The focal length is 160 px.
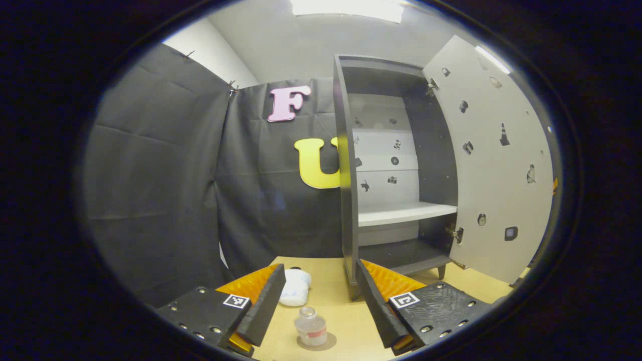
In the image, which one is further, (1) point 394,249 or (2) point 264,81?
(2) point 264,81

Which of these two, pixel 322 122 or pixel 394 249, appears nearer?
pixel 394 249

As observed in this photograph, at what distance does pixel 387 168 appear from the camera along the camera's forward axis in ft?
2.294

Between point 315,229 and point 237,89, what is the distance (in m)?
1.388

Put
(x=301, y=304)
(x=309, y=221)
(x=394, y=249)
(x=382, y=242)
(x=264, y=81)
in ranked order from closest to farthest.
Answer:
1. (x=301, y=304)
2. (x=394, y=249)
3. (x=382, y=242)
4. (x=309, y=221)
5. (x=264, y=81)

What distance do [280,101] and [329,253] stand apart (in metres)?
1.184

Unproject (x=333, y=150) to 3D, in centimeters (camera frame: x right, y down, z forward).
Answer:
(7.9, -21.4, 88.9)

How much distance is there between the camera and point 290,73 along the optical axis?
2.013 meters

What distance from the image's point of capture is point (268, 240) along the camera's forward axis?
876 mm

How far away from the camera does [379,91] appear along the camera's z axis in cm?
66.9

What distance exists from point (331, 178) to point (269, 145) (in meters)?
0.446

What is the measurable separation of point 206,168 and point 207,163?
39 mm

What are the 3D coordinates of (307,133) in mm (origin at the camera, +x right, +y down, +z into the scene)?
(-78, -347, 927)

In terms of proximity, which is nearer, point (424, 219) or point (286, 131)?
point (424, 219)

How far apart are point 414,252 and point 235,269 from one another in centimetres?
107.9

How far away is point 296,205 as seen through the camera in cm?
87.2

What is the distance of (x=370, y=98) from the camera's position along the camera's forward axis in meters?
0.725

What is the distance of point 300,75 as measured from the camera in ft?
6.844

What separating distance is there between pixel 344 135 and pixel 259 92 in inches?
38.36

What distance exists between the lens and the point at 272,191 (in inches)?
34.89

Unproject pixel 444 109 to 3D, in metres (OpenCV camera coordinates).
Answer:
(0.451, -0.305, 0.385)

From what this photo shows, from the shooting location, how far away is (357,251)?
0.390 meters

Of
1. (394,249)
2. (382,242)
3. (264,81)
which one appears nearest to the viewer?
(394,249)
